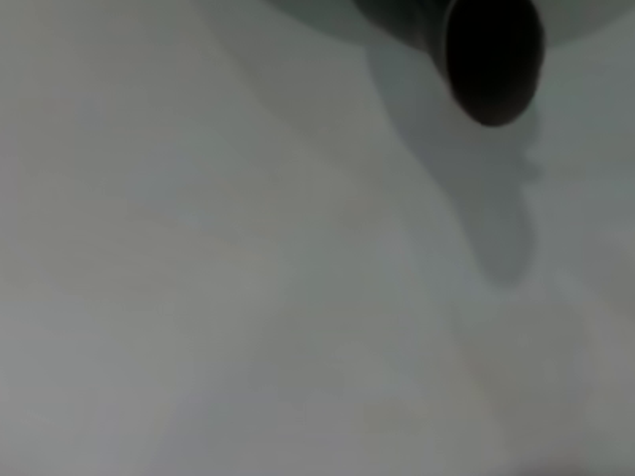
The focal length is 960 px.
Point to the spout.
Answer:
[492,46]

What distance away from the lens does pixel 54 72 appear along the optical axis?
217 mm

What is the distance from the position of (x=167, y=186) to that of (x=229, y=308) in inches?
1.22

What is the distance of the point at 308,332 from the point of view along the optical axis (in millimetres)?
212

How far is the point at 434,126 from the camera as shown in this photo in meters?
0.23

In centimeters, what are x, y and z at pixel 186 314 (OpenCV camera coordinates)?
(-2.9, 1.7, 20.9)

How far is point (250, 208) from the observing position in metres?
0.22

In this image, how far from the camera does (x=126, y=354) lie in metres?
0.20

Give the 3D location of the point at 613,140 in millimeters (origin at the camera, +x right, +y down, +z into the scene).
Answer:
(70, -23, 234)

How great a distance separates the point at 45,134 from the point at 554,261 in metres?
0.12

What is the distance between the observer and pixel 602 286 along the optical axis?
22.5 cm

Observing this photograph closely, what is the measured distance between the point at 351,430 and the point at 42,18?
11.6 cm

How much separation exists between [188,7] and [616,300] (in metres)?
0.12

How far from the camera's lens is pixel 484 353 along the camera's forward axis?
0.713 ft

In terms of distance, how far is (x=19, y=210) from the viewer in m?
0.21
